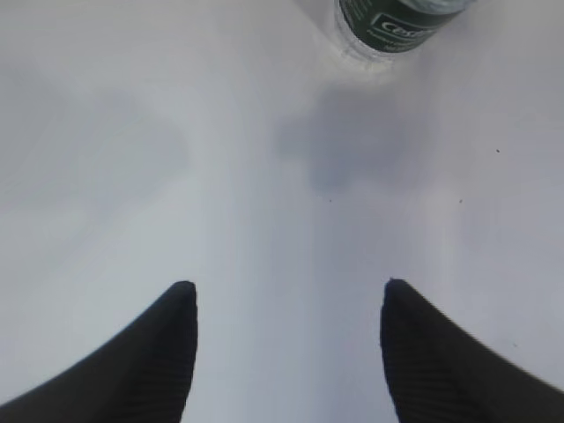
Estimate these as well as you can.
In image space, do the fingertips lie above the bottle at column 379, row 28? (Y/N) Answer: N
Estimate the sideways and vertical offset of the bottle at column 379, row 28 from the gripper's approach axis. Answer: right: 4.5 cm, up: 7.3 cm
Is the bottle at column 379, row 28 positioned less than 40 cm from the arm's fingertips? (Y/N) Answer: Y
